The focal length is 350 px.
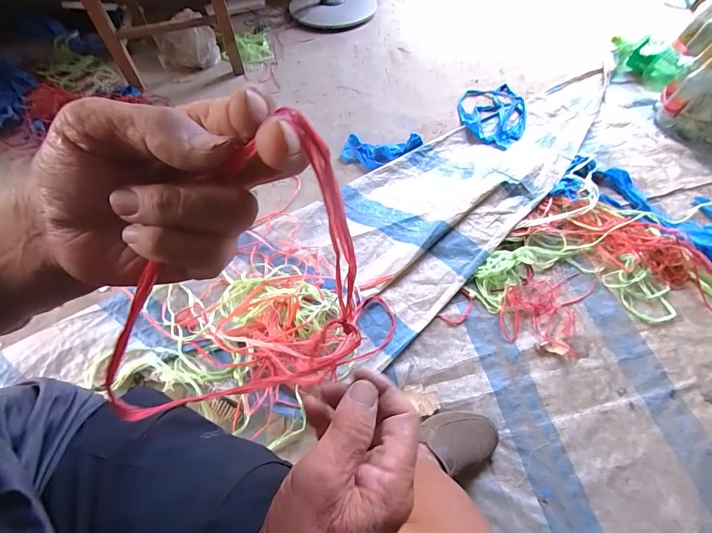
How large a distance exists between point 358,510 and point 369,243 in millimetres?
786

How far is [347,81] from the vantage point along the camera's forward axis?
1.44 meters

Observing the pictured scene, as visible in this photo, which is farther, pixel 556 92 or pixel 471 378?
pixel 556 92

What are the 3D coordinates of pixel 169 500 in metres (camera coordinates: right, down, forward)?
(-0.135, 0.170, 0.251)

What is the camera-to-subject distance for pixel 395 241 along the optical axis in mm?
941

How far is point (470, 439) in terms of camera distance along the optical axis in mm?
653

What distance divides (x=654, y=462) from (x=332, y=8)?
2.18 metres

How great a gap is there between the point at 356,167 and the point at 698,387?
3.424 feet

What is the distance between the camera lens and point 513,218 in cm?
96.3

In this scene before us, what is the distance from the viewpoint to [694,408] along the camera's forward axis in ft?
2.48

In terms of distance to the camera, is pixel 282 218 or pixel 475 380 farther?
pixel 282 218

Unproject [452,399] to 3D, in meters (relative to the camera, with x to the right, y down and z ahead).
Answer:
(0.207, 0.285, 0.739)

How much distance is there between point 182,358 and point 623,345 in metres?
1.01

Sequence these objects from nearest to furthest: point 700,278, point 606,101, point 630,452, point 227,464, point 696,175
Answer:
point 227,464 → point 630,452 → point 700,278 → point 696,175 → point 606,101

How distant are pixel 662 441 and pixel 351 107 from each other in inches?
53.04

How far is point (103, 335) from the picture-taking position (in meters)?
0.79

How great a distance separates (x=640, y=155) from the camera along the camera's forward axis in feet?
3.95

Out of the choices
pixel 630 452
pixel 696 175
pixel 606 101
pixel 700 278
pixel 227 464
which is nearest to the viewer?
pixel 227 464

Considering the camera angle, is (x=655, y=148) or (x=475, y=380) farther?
(x=655, y=148)

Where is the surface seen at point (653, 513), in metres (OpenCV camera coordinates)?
(0.562, 0.467, 0.653)

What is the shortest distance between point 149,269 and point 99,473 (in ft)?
0.69

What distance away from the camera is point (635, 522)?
644 millimetres

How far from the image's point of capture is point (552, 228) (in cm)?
96.3
